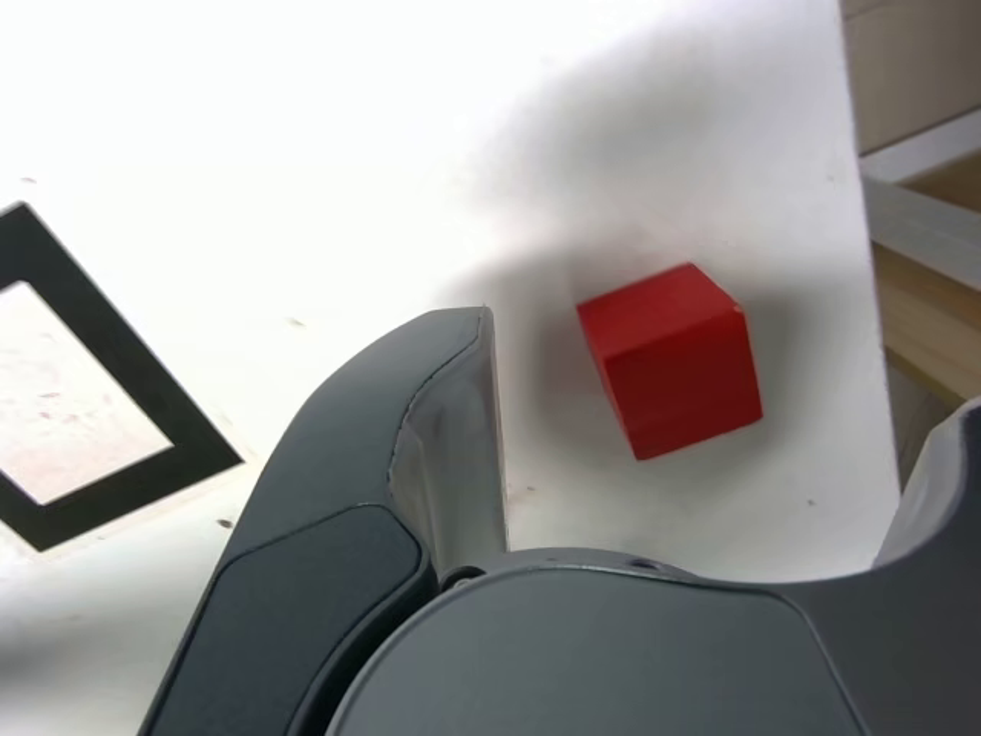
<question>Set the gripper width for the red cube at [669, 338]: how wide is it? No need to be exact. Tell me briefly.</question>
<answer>0.04 metres wide.</answer>
